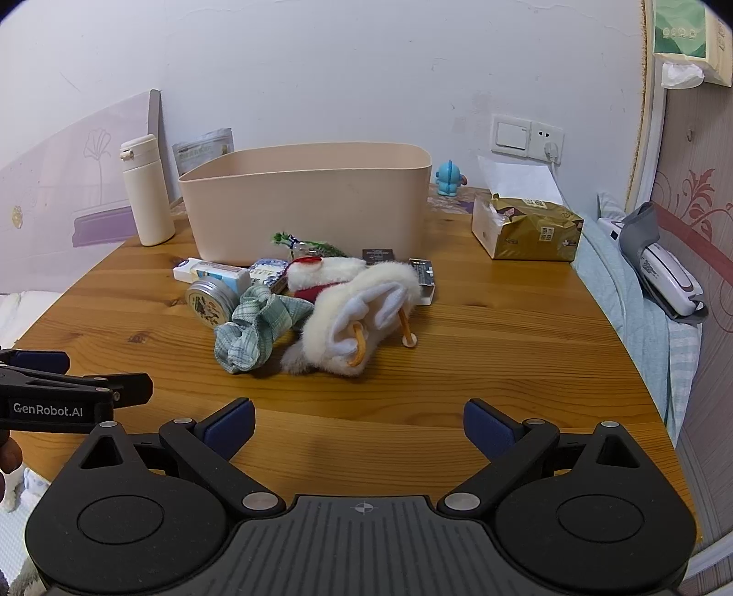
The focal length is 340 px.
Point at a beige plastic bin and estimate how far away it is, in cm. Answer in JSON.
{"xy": [355, 197], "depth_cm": 32.2}
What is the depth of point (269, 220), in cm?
34.1
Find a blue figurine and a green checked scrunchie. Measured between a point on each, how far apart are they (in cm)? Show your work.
Blue figurine: pixel (449, 176), depth ≈ 60.0 cm
Green checked scrunchie: pixel (263, 315), depth ≈ 24.9 cm
Offset in the image plane ≈ 36.5 cm
Depth offset = 60.0 - 24.9 = 35.1 cm
Distance = √(offset in the image plane² + depth offset²) = √(36.5² + 35.1²) = 50.6 cm
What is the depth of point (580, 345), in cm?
27.9
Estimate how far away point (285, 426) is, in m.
0.222
